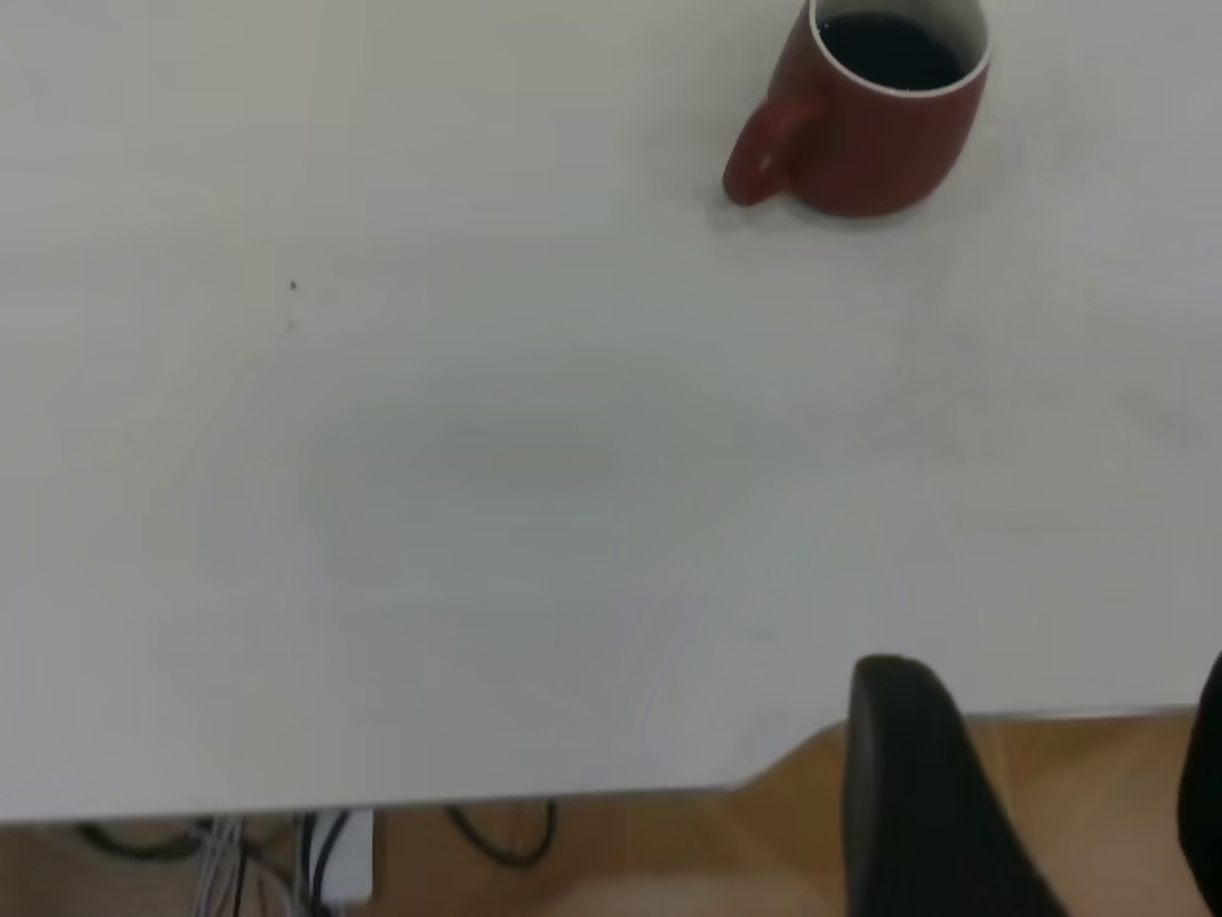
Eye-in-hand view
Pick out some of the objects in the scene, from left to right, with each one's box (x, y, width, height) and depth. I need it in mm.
1. white power strip: [311, 810, 63, 96]; 1134 mm
2. black cable: [445, 800, 113, 69]; 1161 mm
3. dark red mug: [724, 0, 267, 216]; 513 mm

